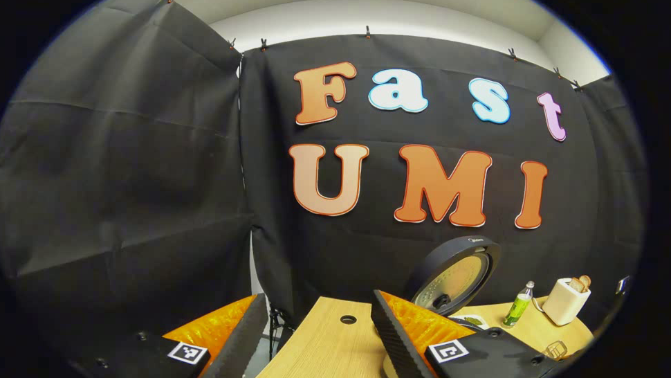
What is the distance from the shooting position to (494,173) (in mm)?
707

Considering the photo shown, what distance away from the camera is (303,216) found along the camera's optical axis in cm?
95.0

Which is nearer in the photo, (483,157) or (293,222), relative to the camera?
(483,157)

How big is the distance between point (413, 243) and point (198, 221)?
79.4 centimetres

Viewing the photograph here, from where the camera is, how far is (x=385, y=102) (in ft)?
2.665

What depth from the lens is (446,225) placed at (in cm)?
75.6

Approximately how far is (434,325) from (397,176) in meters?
0.742

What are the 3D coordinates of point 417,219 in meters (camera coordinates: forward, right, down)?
(0.781, 0.309, 0.126)

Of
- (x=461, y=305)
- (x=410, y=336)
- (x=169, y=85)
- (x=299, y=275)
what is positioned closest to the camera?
(x=410, y=336)

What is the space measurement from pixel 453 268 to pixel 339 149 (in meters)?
0.643

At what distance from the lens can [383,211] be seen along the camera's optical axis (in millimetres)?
818

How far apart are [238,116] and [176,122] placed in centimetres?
42.6

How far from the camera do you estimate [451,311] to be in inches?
15.07

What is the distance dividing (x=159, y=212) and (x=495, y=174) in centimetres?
116.8

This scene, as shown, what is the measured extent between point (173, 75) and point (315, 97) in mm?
589

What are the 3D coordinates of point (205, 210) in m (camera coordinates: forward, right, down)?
(0.697, -0.467, 0.085)

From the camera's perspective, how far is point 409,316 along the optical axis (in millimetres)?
101

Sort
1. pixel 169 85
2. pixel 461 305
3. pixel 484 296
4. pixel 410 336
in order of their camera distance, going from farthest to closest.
pixel 484 296 → pixel 169 85 → pixel 461 305 → pixel 410 336

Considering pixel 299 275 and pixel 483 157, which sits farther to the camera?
pixel 299 275

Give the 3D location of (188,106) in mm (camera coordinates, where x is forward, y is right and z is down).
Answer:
(612, -512, -346)

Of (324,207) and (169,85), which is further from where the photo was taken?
(324,207)

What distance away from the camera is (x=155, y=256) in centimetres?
43.8

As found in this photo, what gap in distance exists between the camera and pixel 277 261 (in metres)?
1.022
